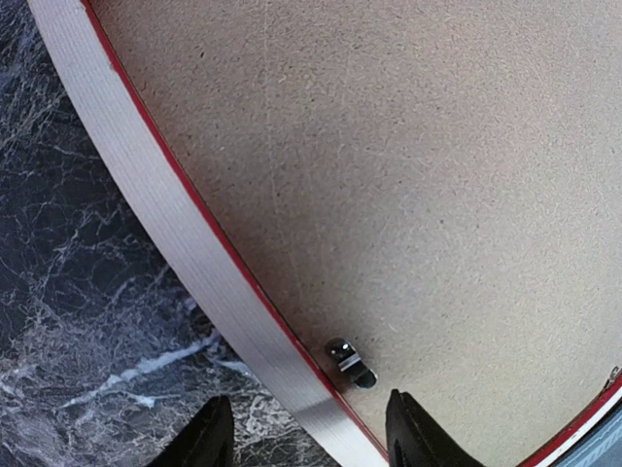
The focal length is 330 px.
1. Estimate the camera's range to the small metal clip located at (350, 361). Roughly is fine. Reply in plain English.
The small metal clip located at (350, 361) lies at roughly 11 cm from the camera.
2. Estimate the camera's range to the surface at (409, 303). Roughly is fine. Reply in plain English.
The surface at (409, 303) lies at roughly 10 cm from the camera.
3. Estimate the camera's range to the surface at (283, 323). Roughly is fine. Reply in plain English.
The surface at (283, 323) lies at roughly 10 cm from the camera.
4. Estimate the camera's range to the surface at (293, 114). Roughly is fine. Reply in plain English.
The surface at (293, 114) lies at roughly 9 cm from the camera.
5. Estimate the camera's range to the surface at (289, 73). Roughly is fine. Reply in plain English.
The surface at (289, 73) lies at roughly 8 cm from the camera.
